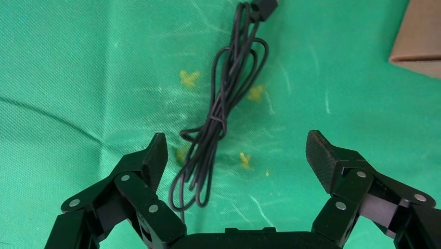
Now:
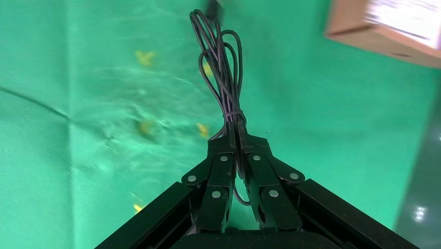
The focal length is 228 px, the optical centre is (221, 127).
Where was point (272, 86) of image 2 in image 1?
[325, 113]
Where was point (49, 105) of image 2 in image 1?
[82, 127]
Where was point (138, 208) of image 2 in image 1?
hidden
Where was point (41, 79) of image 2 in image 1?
[76, 99]
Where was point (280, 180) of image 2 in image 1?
on the gripper
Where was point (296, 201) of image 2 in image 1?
on the gripper
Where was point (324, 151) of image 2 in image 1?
hidden
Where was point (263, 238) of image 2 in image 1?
on the gripper
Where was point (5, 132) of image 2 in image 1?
[33, 155]
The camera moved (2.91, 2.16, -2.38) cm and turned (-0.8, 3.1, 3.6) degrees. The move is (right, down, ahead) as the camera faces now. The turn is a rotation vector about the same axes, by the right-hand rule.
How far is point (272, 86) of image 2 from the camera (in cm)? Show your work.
In image 1: (325, 113)
Lens distortion: small
Corrected for the turn = (325, 113) rotated by (0.8, -3.1, -3.6) degrees = (309, 104)
Disparity in x = 309 − 272 = 37 px
Pixels from centre = 309 − 221 = 88 px
Depth = (focal length × move right − pixels from centre × move ahead) / disparity = (228 × 2.91 − 88 × (-2.38)) / 37 = (663.48 − (-209.44)) / 37 = 872.92 / 37 = 23.6 cm
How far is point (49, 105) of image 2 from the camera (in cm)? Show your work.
In image 1: (82, 127)
Lens distortion: small
Corrected for the turn = (82, 127) rotated by (0.8, -3.1, -3.6) degrees = (65, 133)
Disparity in y = 133 − 105 = 28 px
Pixels from centre = 133 − 127 = 6 px
Depth = (focal length × move down − pixels from centre × move ahead) / disparity = (228 × 2.16 − 6 × (-2.38)) / 28 = (492.48 − (-14.28)) / 28 = 506.76 / 28 = 18.1 cm
